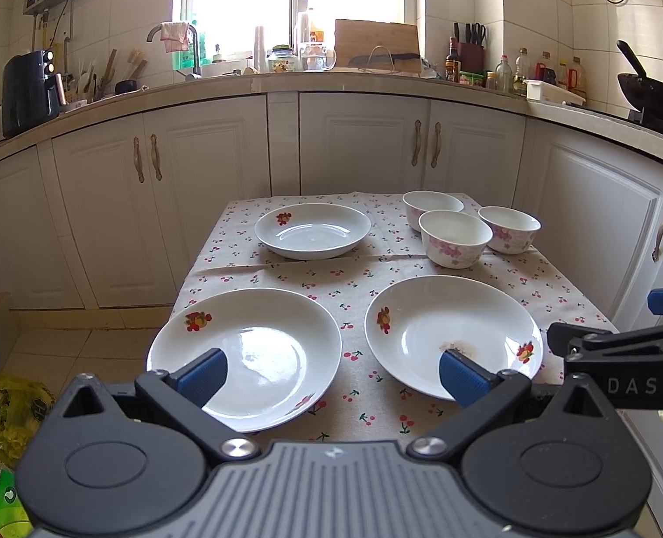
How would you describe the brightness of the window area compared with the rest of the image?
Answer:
The window area is very bright and appears overexposed compared with the rest of the image.
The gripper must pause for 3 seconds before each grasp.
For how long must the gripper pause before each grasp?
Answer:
The gripper must pause for 3 seconds before each grasp.
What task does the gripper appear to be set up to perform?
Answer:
It appears to be set up to handle or arrange the dishes on the table.
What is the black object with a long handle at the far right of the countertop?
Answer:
It is a black pan, apparently a frying pan or wok.
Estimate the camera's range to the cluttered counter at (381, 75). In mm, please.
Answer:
~746 millimeters
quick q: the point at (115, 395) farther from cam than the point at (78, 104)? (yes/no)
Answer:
No
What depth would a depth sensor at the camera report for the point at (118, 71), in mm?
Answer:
~989 millimeters
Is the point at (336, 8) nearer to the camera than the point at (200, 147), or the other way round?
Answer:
The point at (200, 147)
